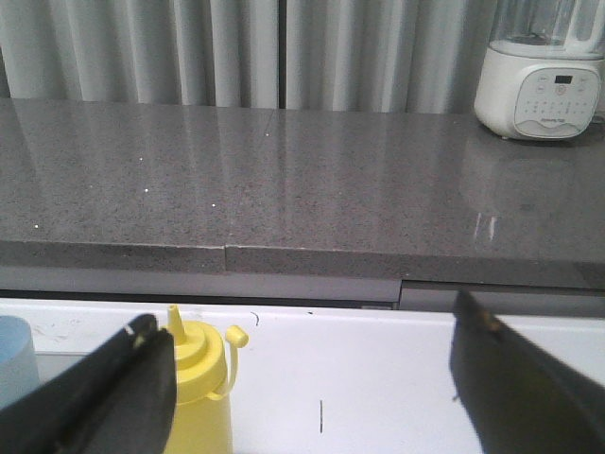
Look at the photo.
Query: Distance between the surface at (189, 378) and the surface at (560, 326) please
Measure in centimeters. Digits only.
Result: 50.5
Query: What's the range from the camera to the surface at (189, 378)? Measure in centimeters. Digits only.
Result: 30.6
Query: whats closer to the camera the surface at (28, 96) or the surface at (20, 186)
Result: surface at (20, 186)
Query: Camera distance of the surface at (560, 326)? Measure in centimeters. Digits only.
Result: 60.4
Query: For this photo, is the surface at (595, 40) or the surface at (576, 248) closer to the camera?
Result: surface at (576, 248)
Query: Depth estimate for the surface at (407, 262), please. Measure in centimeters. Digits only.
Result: 58.1
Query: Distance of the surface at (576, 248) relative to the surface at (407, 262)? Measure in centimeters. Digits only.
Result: 21.7
